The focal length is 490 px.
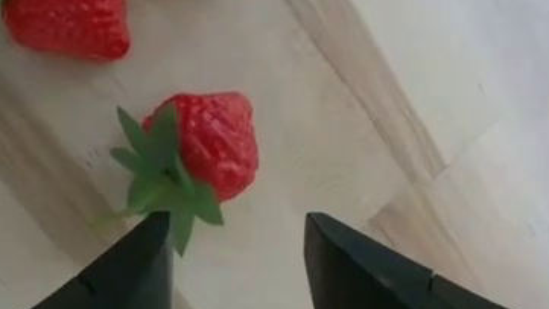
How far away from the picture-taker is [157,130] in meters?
0.13

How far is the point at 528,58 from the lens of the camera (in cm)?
20.9

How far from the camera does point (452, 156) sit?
198mm

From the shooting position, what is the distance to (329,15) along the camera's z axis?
0.17m

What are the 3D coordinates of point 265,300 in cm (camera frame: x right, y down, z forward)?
(-0.4, 4.9, 16.9)

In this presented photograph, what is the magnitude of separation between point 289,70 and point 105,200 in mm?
71

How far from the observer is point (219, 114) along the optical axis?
132 millimetres

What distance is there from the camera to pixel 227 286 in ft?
0.53

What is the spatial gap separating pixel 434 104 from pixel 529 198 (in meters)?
0.06

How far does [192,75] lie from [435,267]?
4.73 inches

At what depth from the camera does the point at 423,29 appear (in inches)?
7.32

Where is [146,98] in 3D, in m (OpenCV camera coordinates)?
(-0.038, -0.017, 0.143)

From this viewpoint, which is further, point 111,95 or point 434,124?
point 434,124

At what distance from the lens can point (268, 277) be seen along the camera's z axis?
0.554 feet

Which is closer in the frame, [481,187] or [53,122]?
[53,122]

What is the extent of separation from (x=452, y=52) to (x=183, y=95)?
0.358 feet

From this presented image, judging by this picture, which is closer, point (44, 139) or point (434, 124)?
point (44, 139)

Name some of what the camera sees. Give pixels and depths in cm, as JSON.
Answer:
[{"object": "strawberry", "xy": [206, 143], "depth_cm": 13.0}]
